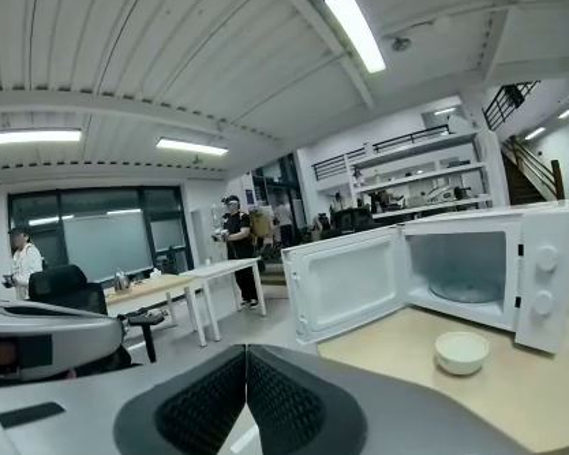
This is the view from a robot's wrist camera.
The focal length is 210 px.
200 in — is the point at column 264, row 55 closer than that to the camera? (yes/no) yes
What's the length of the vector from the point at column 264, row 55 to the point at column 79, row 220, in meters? About 3.73 m.
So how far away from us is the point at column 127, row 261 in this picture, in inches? Depth: 123 in.
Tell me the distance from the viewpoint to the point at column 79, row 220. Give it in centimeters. Somewhere near 251 cm.
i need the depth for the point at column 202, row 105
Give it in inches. Roughly 95 in from the viewpoint.
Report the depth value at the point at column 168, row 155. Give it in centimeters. Somewhere near 335 cm.
